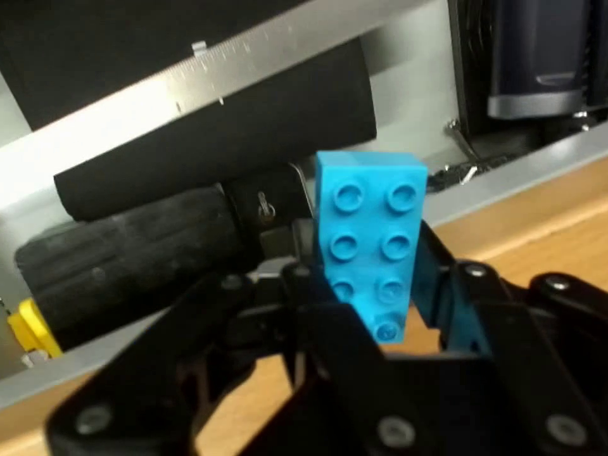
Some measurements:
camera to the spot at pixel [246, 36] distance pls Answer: 27 cm
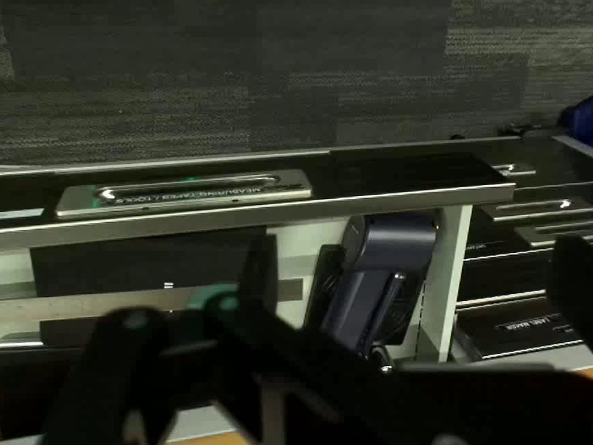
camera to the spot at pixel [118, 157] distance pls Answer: 125 cm
